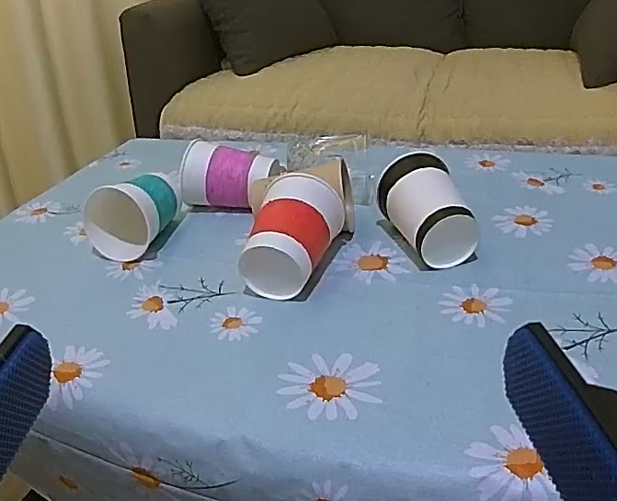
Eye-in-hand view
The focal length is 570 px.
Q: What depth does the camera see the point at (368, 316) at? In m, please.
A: Approx. 0.417 metres.
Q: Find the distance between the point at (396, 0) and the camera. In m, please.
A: Approx. 1.374 metres.
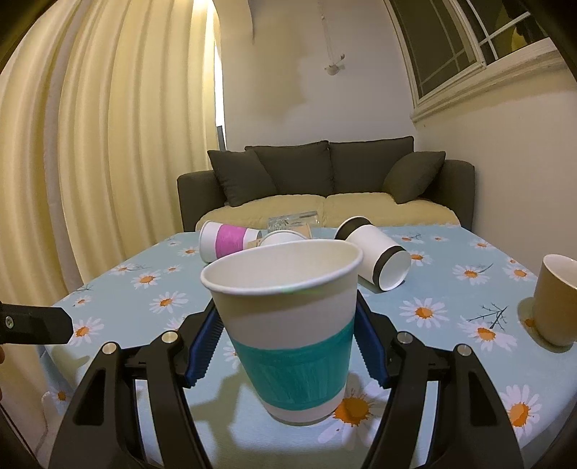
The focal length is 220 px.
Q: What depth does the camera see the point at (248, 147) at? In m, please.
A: Approx. 1.346 metres.
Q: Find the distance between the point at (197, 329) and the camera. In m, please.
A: Approx. 0.081 metres.
